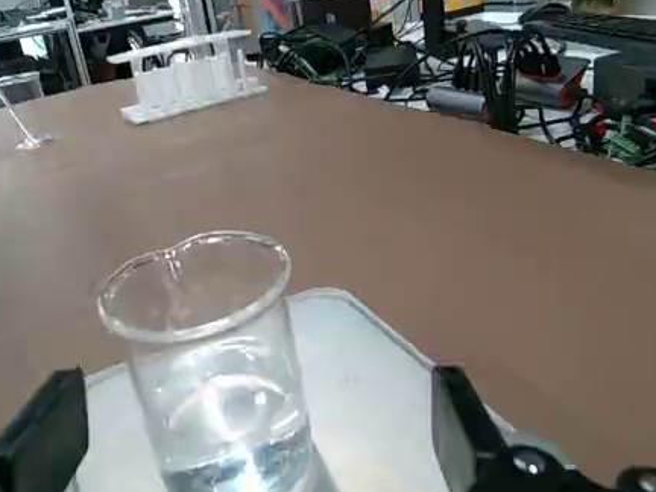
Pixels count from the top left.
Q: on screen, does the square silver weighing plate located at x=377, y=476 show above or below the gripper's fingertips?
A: The square silver weighing plate located at x=377, y=476 appears below the gripper's fingertips in the picture.
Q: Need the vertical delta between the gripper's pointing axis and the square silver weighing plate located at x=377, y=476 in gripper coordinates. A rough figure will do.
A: The square silver weighing plate is 0.05 meters down.
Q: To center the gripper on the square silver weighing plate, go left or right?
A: Confirmed: right.
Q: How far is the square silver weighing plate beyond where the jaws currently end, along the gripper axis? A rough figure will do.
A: 0.03 meters or so.
